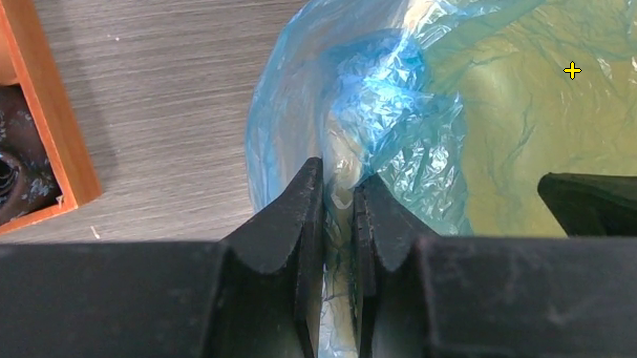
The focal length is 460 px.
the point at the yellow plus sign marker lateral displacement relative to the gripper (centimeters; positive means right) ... +15.0
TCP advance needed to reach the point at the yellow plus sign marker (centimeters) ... 12.8
